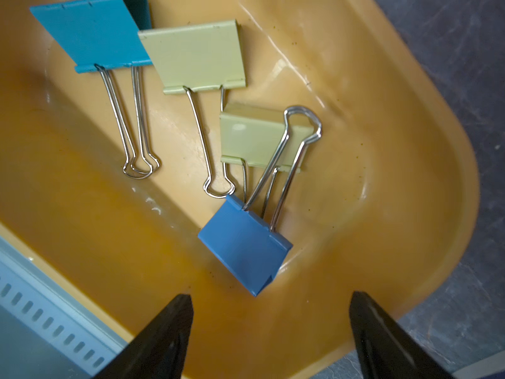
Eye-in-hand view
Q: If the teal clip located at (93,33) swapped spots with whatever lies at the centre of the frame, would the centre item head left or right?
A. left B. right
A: A
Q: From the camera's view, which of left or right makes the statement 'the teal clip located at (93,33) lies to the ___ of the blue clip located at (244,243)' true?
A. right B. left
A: B
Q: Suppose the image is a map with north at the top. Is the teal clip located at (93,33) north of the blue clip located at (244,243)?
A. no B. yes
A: B
